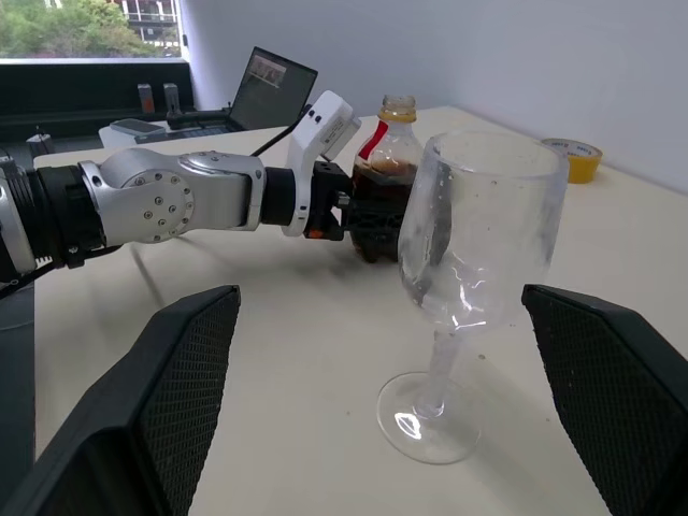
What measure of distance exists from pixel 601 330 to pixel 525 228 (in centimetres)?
10.4

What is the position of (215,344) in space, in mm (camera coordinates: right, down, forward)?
(-24, 17, 85)

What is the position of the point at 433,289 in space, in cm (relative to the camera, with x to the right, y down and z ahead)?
(4.4, 1.5, 19.6)

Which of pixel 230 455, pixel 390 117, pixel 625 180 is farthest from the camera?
pixel 625 180

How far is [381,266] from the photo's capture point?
40.2cm

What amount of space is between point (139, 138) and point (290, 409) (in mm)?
900

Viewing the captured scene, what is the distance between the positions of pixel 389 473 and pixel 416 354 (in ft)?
0.310

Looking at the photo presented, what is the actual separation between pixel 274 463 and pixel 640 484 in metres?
0.207

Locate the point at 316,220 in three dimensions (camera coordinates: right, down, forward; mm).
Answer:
(-18, -30, 355)

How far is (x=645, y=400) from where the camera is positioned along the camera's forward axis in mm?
64

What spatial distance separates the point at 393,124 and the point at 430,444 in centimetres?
24.3

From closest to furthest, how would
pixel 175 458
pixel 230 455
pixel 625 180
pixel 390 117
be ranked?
pixel 175 458 < pixel 230 455 < pixel 390 117 < pixel 625 180

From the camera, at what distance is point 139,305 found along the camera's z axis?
335mm

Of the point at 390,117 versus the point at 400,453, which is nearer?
the point at 400,453

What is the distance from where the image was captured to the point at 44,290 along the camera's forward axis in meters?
0.344

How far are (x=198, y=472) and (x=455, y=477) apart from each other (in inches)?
8.06

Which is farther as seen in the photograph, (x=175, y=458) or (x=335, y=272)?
(x=335, y=272)

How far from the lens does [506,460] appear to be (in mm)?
247

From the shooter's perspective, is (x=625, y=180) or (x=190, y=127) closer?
(x=625, y=180)

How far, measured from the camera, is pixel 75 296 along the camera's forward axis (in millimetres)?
340

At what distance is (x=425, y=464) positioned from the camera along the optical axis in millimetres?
243

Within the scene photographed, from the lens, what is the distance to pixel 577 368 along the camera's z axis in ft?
0.267

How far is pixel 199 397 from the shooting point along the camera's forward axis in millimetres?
76
